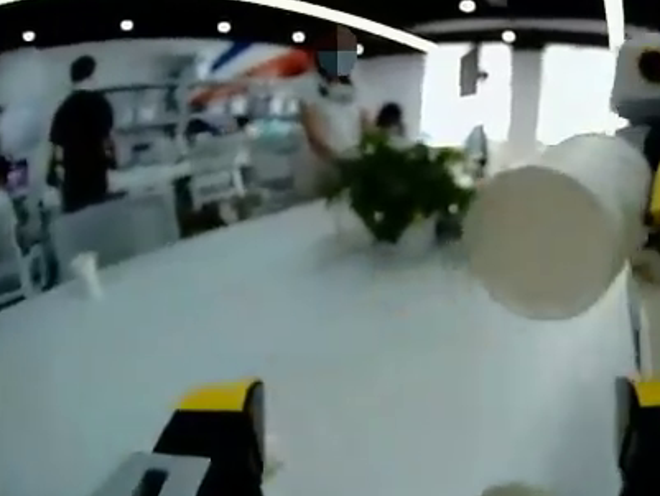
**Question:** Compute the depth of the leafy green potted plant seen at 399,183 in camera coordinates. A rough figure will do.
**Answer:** 73 cm

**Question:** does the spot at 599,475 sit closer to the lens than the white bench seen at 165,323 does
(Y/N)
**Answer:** Y

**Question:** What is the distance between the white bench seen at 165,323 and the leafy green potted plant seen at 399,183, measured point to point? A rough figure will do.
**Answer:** 57 cm

